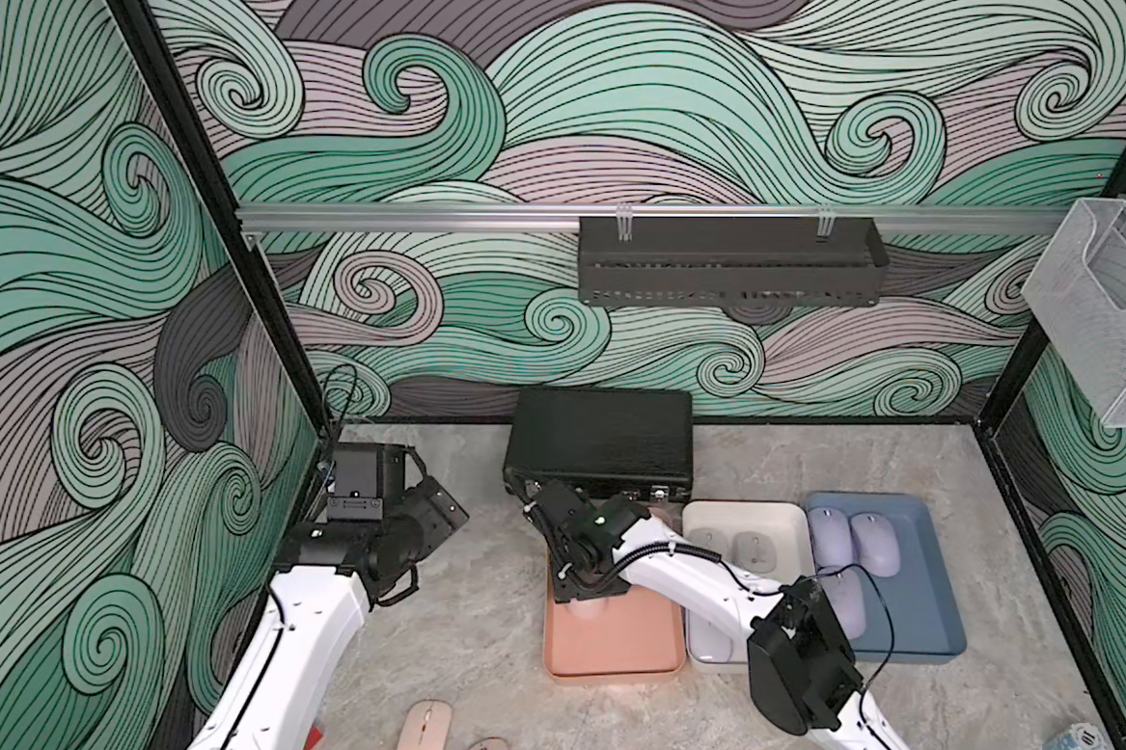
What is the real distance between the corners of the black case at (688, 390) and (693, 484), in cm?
20.9
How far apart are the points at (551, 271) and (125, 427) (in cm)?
58.8
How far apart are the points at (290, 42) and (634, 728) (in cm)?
92.5
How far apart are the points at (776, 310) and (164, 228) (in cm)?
85.1
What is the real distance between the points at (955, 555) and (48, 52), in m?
1.248
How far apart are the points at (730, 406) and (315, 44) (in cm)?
79.9
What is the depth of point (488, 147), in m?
0.922
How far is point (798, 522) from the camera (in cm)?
106.4
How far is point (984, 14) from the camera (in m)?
0.800
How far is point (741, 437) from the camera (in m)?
1.221
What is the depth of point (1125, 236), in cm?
90.5
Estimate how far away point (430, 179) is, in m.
0.955
